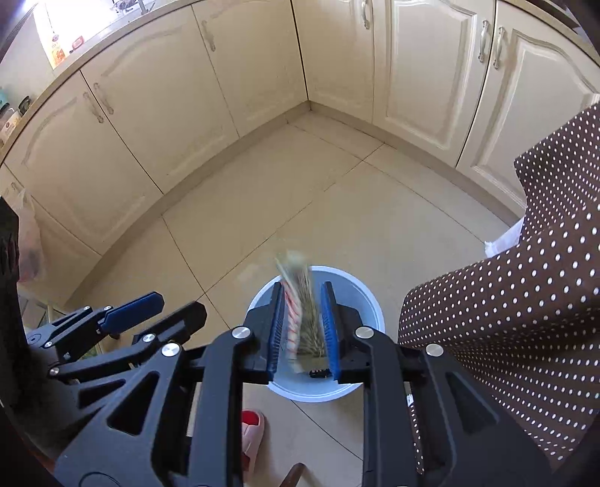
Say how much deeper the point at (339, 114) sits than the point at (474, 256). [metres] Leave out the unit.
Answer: 0.398
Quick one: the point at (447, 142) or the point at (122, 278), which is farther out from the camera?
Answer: point at (122, 278)
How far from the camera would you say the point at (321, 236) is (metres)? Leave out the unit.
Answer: 0.735
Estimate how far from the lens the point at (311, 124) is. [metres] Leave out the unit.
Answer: 1.070
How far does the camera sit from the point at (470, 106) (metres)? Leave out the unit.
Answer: 0.490
